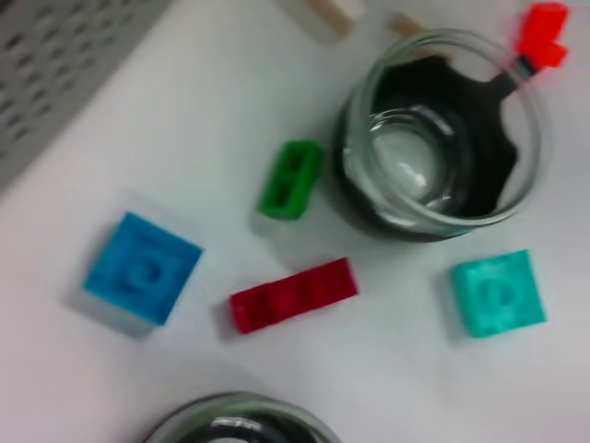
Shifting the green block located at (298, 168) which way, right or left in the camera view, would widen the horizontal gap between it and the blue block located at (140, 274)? right
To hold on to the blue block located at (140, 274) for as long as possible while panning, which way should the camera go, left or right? left
